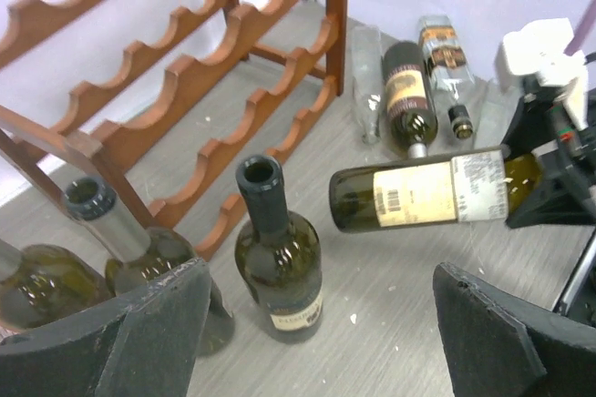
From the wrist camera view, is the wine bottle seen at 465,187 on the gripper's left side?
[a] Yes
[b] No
[b]
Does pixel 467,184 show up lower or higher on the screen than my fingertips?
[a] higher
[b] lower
[a]
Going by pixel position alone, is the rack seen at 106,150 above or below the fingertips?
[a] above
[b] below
[a]
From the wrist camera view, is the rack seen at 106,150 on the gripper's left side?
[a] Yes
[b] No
[a]
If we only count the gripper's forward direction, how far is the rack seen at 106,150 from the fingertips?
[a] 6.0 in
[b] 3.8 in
[a]
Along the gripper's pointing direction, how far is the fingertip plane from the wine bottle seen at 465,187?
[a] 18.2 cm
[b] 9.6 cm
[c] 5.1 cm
[a]
